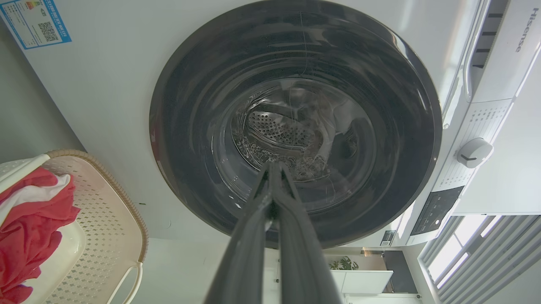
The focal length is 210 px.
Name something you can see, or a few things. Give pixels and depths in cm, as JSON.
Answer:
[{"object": "basket", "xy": [105, 219], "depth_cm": 42.3}]

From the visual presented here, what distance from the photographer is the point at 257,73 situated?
11.93 inches

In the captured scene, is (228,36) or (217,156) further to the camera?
(217,156)

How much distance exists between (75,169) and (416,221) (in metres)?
0.639

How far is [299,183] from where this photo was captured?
462 millimetres

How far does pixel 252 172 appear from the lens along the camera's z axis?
46.0 centimetres

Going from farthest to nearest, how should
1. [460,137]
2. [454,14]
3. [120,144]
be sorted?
[120,144] > [460,137] > [454,14]

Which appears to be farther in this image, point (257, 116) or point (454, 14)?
point (257, 116)

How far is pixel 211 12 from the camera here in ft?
0.864

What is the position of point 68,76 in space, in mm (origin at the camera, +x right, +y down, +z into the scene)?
(-355, -147, 340)

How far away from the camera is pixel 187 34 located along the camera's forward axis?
0.281 m

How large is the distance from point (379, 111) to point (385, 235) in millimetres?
301

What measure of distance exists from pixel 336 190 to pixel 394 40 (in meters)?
0.281

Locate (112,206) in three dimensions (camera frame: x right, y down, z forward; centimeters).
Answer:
(-32.1, 9.2, 40.3)

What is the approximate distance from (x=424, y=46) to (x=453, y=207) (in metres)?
0.321

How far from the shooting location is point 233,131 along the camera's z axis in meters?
0.397

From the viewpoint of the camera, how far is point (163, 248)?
747mm

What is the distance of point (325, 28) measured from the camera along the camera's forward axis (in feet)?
0.799
